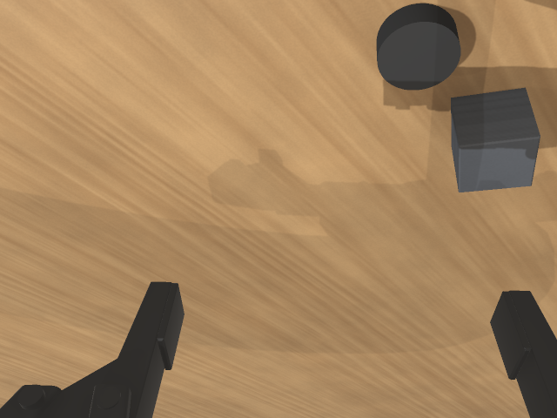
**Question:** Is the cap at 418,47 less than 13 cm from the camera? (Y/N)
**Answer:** N

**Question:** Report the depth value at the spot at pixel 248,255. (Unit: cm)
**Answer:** 30.6 cm

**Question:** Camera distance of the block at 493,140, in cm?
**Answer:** 17.9 cm

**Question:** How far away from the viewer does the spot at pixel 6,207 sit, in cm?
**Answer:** 28.8 cm

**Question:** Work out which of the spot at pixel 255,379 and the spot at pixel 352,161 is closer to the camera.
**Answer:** the spot at pixel 352,161

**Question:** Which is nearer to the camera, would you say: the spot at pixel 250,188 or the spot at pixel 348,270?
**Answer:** the spot at pixel 250,188

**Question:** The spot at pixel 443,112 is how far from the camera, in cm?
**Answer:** 20.5 cm

